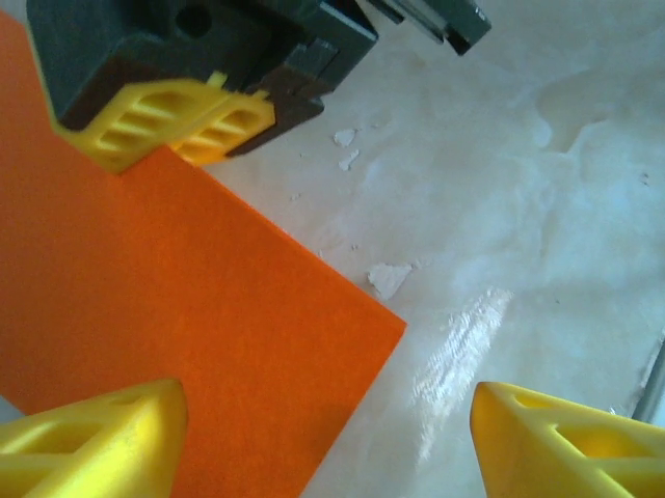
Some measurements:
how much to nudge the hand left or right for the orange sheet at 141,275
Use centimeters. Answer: left 5.6
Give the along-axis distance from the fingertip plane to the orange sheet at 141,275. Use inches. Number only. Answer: 1.4
